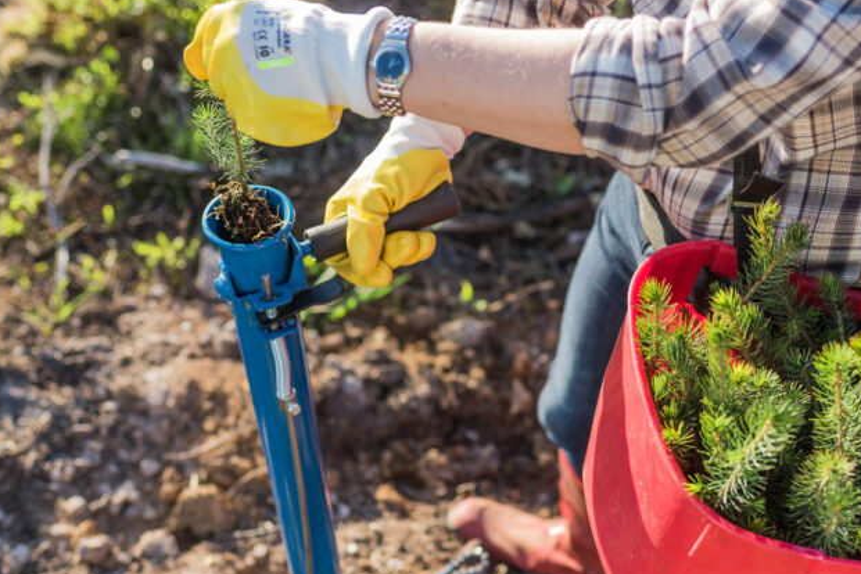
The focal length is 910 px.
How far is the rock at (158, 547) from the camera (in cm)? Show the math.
Endpoints: (131, 548), (178, 548)
Real span ≈ 10.7 cm
Span in pixels = 178 - 131 = 47 px
Depth = focal length · real span / span in pixels = 910 · 10.7 / 47 = 207.2 cm
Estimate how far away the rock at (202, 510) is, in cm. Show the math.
Endpoints: (170, 515), (235, 514)
Real span ≈ 15.0 cm
Span in pixels = √((235 - 170)² + (515 - 514)²) = 65 px
Depth = focal length · real span / span in pixels = 910 · 15.0 / 65 = 210.0 cm
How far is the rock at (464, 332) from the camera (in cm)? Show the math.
Endpoints: (439, 326), (486, 336)
Real span ≈ 13.1 cm
Span in pixels = √((486 - 439)² + (336 - 326)²) = 48 px
Depth = focal length · real span / span in pixels = 910 · 13.1 / 48 = 248.4 cm
